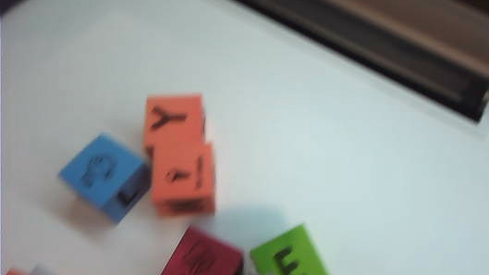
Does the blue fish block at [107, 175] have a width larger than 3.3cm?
yep

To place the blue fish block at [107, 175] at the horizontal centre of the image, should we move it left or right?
right

